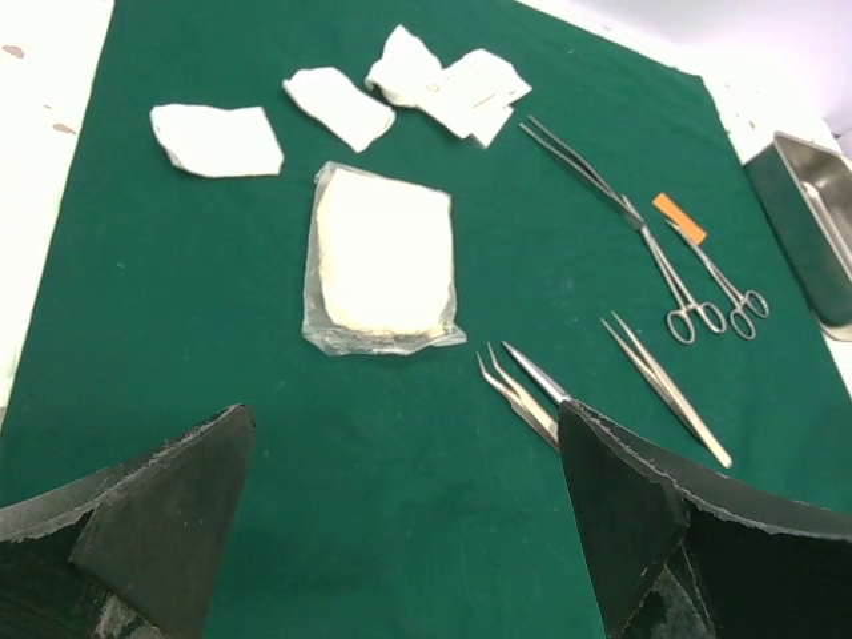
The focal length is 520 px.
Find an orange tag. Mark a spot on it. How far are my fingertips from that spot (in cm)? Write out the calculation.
Where the fingertips would meet: pixel (405, 409), depth ~ 14.8 cm
Orange tag: pixel (696, 233), depth ~ 47.7 cm
Ahead = object depth - fingertip depth = 47.7 - 14.8 = 32.9 cm
Right of the fingertips ~ 25.1 cm
Down from the fingertips ~ -10.8 cm
Straight-line distance = sqrt(ahead**2 + right**2 + down**2) = sqrt(32.9**2 + 25.1**2 + (-10.8)**2) = 42.8 cm
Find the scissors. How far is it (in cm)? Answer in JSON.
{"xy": [708, 312], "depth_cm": 43.3}
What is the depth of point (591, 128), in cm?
48.1
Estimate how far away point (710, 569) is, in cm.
7.0
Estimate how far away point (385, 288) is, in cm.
29.0
